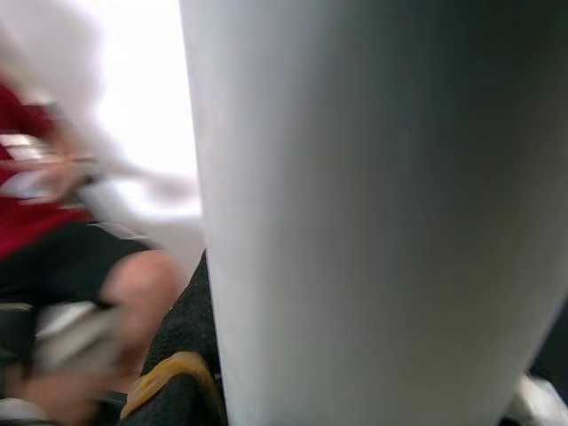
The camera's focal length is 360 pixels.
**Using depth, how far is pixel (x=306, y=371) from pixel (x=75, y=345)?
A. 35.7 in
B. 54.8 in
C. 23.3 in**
A. 35.7 in

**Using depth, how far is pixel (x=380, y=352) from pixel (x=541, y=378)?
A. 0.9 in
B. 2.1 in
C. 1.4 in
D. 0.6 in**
C. 1.4 in

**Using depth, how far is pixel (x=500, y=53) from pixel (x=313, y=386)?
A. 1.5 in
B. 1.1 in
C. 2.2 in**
C. 2.2 in

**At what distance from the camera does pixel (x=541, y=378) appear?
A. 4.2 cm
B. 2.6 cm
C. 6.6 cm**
C. 6.6 cm

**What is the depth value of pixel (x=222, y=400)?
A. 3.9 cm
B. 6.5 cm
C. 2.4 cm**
B. 6.5 cm

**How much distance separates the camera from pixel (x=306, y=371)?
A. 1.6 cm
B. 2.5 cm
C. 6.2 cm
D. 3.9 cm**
C. 6.2 cm

